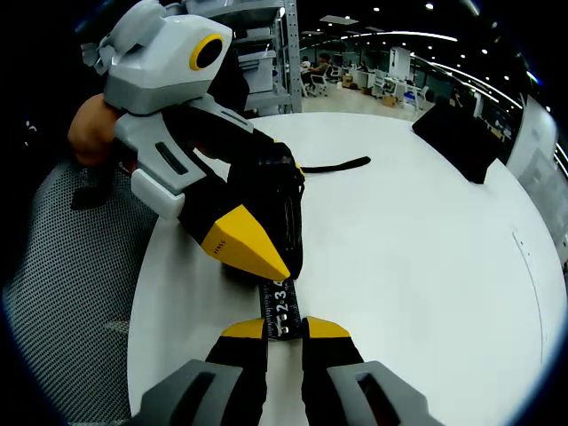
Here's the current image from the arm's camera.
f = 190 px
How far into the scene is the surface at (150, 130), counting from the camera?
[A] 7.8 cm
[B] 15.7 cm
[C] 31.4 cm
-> [A]
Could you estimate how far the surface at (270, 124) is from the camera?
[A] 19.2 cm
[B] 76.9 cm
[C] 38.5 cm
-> [C]
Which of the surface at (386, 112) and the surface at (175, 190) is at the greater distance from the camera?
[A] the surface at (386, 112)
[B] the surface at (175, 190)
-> [A]
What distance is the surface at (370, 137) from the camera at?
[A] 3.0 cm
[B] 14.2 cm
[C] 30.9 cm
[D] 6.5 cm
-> [C]
